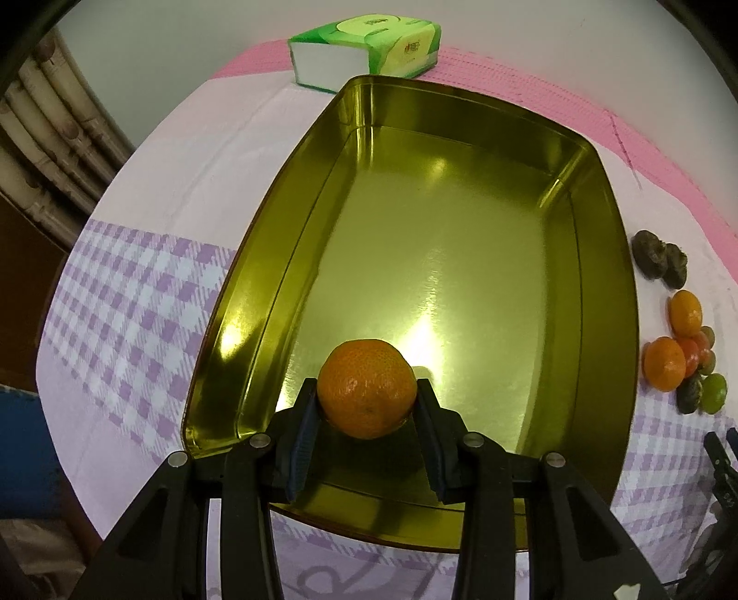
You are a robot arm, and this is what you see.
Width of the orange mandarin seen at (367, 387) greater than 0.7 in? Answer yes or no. Yes
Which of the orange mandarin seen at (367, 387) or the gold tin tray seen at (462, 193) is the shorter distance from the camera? The orange mandarin sits closer.
